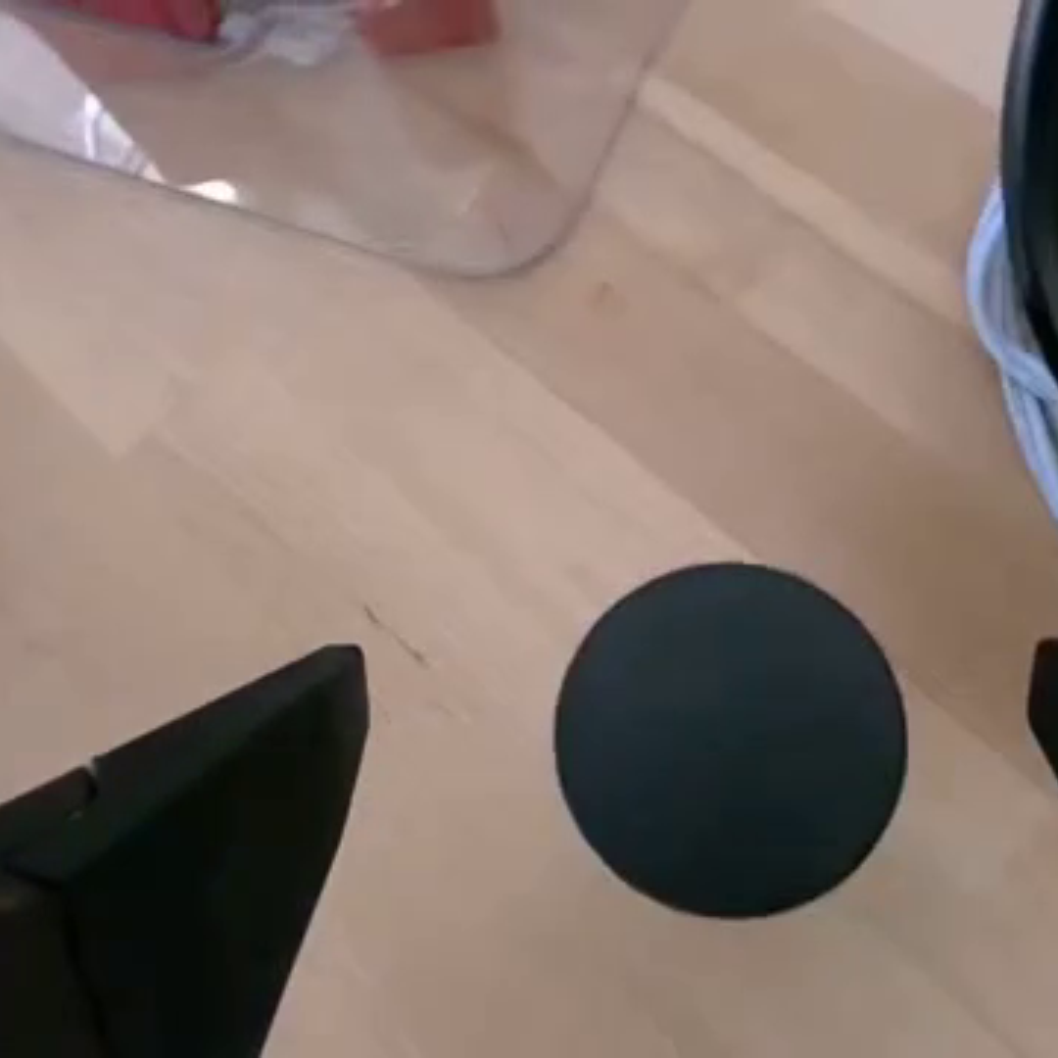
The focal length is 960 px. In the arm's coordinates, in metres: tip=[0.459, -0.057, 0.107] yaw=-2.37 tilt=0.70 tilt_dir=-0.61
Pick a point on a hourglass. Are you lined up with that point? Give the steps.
Hourglass: pixel (730, 739)
Where the gripper would land if lowered vertically: (726, 712)
Gap right in the image ~ 0.001 m
Gap up in the image ~ -0.004 m
Image right, in the arm's axes = (cos(yaw), sin(yaw)) = (cos(-2.37), sin(-2.37)) = (-0.717, -0.697)
Image up, in the arm's axes = (-sin(yaw), cos(yaw)) = (0.697, -0.717)
Move = gap right * image right + gap up * image up = 0.001 * (-0.717, -0.697) + (-0.004) * (0.697, -0.717) = (-0.004, 0.002) m
Target = tip + move = (0.459, -0.057) + (-0.004, 0.002) = (0.455, -0.055) m
Length of the move = sqrt((-0.004)**2 + 0.002**2) = 0.004 m
Lined up (within 0.02 m)? 0.004 < 0.02, so yes
